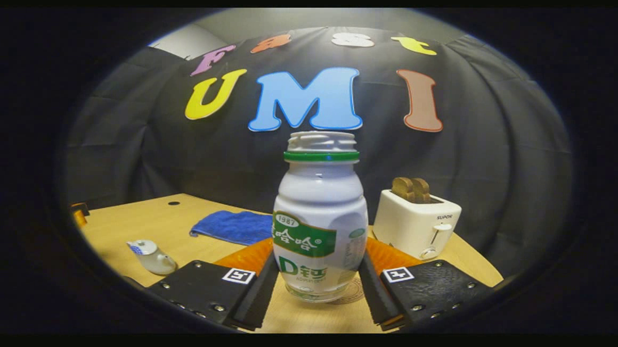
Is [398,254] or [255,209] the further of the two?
[255,209]

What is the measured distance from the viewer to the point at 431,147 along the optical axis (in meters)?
0.37

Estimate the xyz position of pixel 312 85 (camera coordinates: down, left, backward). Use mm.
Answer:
(-308, -11, -423)

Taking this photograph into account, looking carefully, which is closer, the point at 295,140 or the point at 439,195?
the point at 295,140

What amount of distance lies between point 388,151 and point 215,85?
28.82 inches

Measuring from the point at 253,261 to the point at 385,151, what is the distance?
42.9 cm

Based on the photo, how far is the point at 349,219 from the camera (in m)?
0.08

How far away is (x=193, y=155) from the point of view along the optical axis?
0.56 meters

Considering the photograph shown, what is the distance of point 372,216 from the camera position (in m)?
0.45

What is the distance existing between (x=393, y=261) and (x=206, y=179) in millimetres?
674

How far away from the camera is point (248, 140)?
0.48 m

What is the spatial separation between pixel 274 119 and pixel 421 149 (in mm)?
454

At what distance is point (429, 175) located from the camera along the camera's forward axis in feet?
1.26

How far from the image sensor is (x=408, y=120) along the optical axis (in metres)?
0.38

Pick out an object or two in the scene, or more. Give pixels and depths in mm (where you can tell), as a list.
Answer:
- coaster (354, 296)
- bottle (320, 219): 78 mm
- teapot (151, 256)

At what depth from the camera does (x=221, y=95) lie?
1.607ft

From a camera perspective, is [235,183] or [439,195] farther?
[235,183]

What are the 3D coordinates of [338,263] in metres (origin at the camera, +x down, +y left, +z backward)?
(0.064, -0.019, -0.085)
